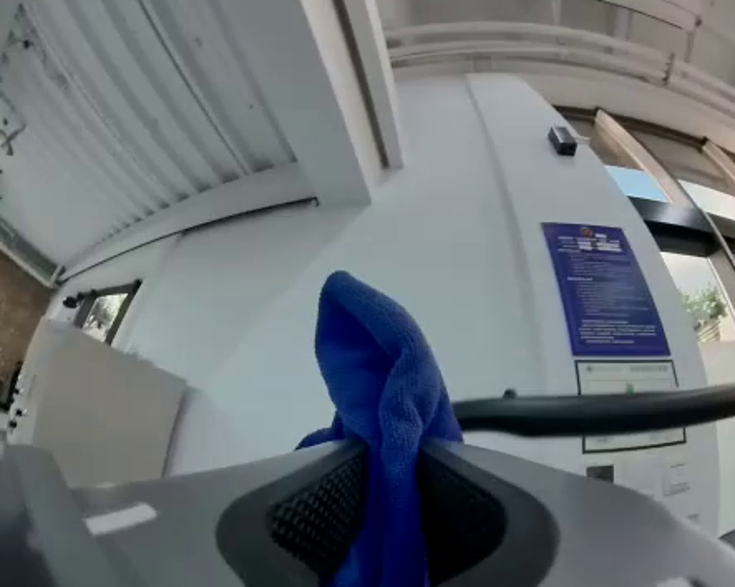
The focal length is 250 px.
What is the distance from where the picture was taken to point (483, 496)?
0.178 ft

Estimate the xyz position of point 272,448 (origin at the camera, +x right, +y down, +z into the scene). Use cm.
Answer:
(-25.7, 39.7, 57.3)

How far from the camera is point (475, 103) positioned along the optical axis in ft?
4.672

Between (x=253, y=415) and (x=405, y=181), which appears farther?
(x=405, y=181)

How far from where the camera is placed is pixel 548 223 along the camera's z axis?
68.8cm

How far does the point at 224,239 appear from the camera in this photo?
1224 millimetres

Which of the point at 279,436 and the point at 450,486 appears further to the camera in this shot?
the point at 279,436

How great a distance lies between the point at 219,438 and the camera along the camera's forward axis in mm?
631

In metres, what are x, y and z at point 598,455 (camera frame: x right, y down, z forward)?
(0.468, 0.326, 0.325)

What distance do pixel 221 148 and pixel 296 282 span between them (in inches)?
37.28

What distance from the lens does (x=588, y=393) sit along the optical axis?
400mm

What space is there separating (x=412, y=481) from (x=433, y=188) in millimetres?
1043

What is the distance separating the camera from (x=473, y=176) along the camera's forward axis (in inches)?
37.32

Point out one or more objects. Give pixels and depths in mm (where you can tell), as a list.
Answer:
- rail (664,403)
- blue cloth (377,393): 102 mm

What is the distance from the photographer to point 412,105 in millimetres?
1607

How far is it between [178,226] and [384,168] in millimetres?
1330

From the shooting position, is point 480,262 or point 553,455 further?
point 480,262

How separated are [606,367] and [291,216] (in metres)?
1.255
